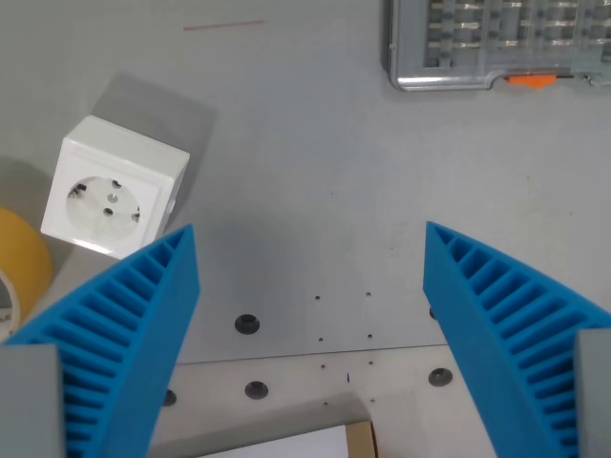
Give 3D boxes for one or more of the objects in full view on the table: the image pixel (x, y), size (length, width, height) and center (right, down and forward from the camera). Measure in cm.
white power socket: [115, 188]; [6.3, 6.1, 5.0]; [-10.9, -2.4, 34.3] cm

